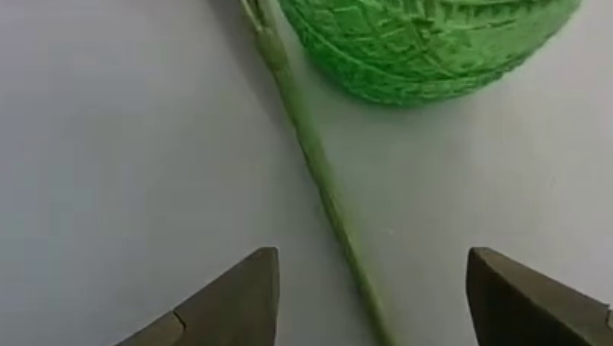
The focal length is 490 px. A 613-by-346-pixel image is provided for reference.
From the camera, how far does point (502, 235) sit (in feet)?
0.42

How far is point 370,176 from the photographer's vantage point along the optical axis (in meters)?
0.13

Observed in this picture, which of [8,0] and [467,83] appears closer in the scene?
[467,83]

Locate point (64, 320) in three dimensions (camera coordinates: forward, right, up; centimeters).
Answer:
(11.9, -5.7, -3.5)

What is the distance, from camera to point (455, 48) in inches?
3.53

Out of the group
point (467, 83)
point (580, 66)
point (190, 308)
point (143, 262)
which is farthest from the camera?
point (580, 66)

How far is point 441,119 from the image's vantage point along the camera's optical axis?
0.14 meters

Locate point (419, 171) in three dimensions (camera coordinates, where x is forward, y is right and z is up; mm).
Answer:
(135, 31, 0)

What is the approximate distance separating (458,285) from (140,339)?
3.30 inches

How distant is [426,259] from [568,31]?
0.09 meters

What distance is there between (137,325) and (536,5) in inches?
4.27

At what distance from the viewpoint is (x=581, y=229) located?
0.13 m

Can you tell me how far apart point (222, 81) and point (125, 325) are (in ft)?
0.23

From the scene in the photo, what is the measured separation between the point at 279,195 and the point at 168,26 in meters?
0.06

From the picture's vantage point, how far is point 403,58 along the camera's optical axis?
97 mm

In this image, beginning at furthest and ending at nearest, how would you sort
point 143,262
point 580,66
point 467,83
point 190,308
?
1. point 580,66
2. point 143,262
3. point 467,83
4. point 190,308

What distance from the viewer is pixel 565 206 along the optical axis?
132 millimetres

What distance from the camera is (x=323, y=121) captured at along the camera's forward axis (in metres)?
0.14

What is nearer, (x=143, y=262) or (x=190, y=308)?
(x=190, y=308)

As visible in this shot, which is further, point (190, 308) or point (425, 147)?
point (425, 147)

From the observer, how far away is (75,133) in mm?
137

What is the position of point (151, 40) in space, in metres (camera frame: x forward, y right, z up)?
(0.148, -0.045, 0.038)

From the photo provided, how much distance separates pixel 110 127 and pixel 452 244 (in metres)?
0.10
